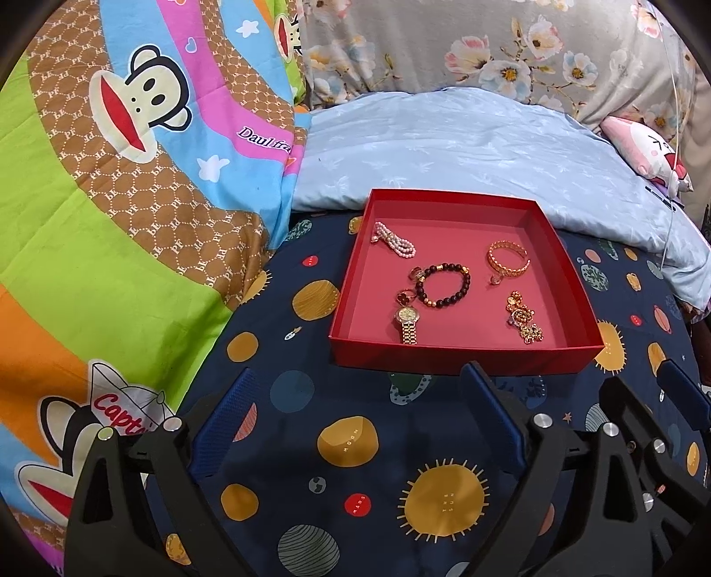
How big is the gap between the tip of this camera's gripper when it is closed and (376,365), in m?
0.102

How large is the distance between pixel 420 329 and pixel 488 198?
0.217 meters

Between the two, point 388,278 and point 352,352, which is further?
point 388,278

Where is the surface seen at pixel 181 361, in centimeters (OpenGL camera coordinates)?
(-18.2, -7.6, -23.6)

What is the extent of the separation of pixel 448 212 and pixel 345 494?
1.167ft

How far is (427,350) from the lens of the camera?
19.3 cm

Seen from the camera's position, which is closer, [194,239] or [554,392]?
[554,392]

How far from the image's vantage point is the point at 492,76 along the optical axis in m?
0.714

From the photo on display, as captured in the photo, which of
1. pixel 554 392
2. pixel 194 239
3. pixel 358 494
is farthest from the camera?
pixel 194 239

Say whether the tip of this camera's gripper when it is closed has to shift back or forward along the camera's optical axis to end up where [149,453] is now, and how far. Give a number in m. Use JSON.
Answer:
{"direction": "back", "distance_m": 0.081}

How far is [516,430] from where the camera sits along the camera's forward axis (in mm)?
65

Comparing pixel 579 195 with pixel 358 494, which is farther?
pixel 579 195

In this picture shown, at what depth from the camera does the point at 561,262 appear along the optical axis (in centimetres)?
24.6

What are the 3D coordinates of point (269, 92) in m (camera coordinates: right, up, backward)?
(-0.202, 0.462, -0.500)

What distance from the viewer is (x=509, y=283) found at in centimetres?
28.3

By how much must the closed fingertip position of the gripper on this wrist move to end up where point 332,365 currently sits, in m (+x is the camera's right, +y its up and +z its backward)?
(-0.021, -0.035, -0.111)

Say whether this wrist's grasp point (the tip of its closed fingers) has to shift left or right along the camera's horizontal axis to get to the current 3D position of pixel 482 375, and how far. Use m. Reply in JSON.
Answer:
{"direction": "right", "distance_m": 0.051}

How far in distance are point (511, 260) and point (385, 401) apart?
0.774 feet

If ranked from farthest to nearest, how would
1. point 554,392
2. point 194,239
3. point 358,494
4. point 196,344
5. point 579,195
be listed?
point 579,195 > point 194,239 > point 196,344 > point 554,392 > point 358,494

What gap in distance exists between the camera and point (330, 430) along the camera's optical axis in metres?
0.196

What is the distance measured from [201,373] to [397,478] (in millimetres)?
217

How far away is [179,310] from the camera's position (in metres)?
0.239

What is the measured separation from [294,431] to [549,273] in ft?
1.073

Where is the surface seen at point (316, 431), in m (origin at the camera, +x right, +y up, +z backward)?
(-0.032, -0.116, -0.200)

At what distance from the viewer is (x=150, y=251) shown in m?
0.242

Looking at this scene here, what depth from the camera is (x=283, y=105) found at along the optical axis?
52.1 centimetres

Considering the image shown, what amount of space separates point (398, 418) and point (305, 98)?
102.0cm
